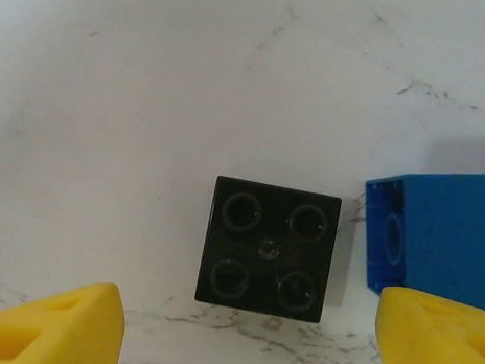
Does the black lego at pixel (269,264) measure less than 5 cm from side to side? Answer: Yes.
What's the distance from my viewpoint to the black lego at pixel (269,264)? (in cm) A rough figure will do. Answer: 10
